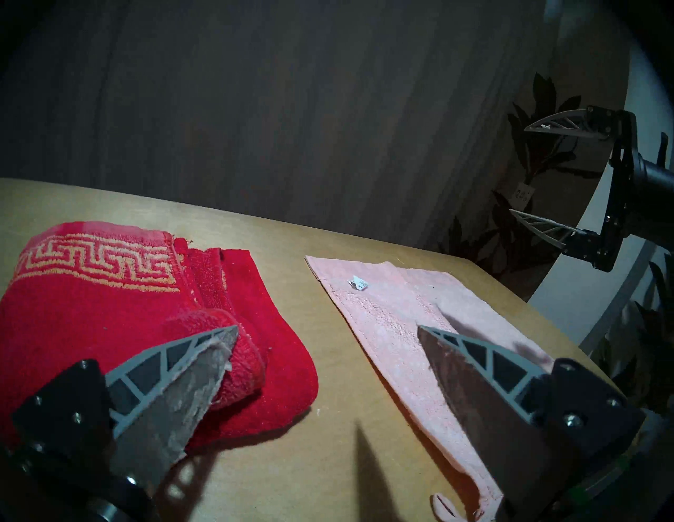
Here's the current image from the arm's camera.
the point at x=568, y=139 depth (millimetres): 916
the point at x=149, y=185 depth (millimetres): 801
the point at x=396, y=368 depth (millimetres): 230
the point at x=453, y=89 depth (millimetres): 964
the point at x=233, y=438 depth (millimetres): 137
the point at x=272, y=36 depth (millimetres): 700
